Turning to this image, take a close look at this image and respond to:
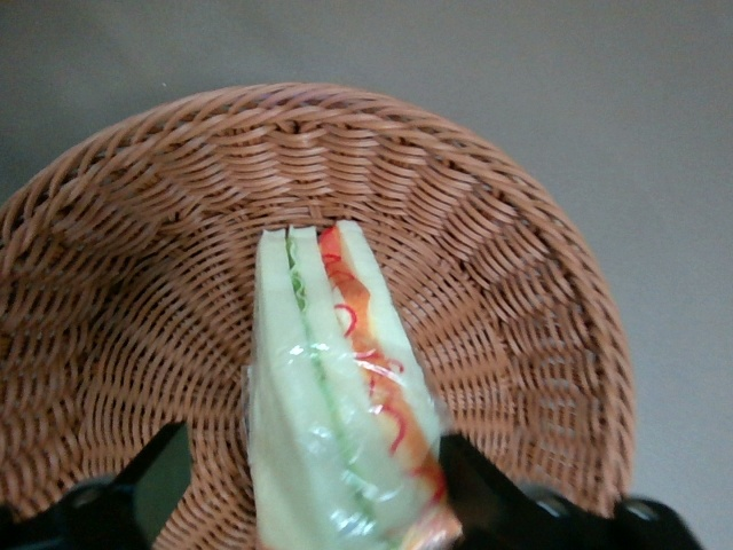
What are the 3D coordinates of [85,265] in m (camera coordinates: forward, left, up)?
(0.191, 0.123, 0.007)

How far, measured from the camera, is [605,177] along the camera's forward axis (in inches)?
9.77

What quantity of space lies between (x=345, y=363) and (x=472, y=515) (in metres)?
0.06

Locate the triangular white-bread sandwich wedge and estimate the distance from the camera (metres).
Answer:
(338, 401), 0.141 metres

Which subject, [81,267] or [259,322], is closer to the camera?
[259,322]

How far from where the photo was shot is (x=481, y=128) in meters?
0.24

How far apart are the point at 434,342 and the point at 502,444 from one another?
0.219ft

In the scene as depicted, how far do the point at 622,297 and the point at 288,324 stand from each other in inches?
7.79

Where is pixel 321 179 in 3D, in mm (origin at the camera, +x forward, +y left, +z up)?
(209, 23, 48)

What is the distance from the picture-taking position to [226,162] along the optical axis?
0.622 feet

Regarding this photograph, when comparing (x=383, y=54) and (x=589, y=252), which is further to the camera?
(x=383, y=54)

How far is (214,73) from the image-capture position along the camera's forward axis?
0.728 feet

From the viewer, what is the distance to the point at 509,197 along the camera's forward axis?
0.19m

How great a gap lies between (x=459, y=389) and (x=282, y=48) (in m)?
0.20

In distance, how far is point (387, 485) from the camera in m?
0.13

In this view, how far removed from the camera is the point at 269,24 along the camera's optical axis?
22.4 centimetres

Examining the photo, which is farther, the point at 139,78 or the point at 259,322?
the point at 139,78

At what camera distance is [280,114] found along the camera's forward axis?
0.568 ft
